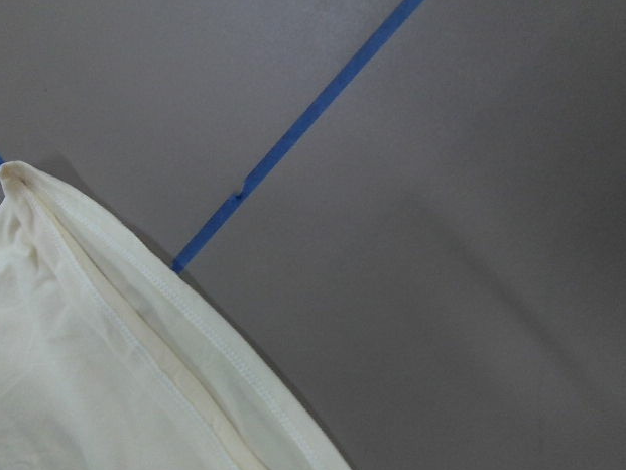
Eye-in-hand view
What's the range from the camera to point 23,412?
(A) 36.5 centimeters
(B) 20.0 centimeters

(A)

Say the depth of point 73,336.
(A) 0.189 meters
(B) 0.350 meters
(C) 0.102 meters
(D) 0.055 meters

(B)

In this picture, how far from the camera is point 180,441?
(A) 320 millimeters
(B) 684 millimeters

(A)

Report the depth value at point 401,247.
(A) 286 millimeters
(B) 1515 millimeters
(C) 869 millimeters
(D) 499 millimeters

(A)

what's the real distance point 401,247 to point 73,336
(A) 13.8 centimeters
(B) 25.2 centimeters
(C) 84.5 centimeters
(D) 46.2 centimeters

(B)

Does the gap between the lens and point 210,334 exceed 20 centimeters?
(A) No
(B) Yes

(B)

